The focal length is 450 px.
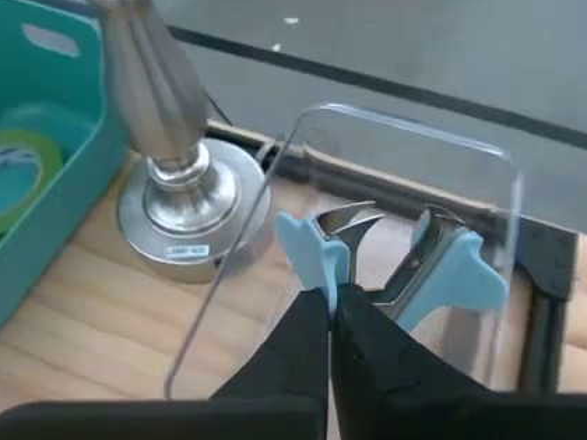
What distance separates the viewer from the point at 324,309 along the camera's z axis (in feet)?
0.30

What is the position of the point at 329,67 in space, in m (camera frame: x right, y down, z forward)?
(0.133, -0.574, 1.719)

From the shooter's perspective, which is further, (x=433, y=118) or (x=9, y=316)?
(x=433, y=118)

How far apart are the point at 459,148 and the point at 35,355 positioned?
13.92 inches

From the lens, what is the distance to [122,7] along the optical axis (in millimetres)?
217

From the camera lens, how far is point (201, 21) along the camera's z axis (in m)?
1.86

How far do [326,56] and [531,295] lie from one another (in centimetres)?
155.6

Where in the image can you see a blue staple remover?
[404,268]

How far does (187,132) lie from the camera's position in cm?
28.4

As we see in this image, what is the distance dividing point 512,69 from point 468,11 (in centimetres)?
34.7

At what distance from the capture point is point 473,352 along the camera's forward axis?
0.33m

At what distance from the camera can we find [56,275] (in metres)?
0.38

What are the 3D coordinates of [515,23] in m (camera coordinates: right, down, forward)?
(0.885, -0.787, 1.831)

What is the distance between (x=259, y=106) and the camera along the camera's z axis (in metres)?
1.62

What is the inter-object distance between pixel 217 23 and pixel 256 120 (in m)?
0.56

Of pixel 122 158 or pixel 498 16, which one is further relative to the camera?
pixel 498 16

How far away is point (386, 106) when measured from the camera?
161.8 cm

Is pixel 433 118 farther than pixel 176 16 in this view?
No
